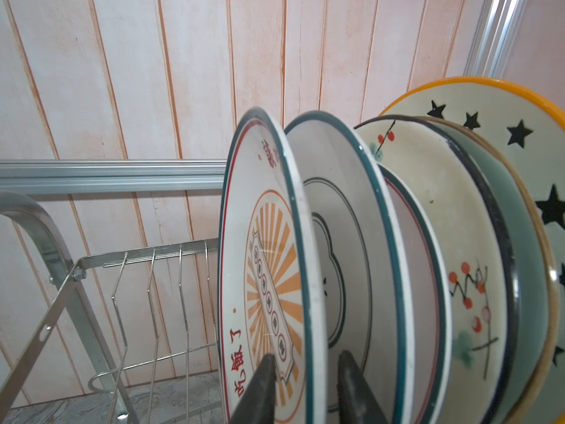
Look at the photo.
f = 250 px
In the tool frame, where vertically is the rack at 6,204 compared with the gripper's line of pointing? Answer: 27 mm up
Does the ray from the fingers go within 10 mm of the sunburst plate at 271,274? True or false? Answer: false
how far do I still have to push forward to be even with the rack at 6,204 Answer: 82 mm
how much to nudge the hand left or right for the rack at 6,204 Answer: 179 mm to the left
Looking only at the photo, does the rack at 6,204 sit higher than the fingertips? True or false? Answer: true
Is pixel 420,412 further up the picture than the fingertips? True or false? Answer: false
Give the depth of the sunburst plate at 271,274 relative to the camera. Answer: 154 mm
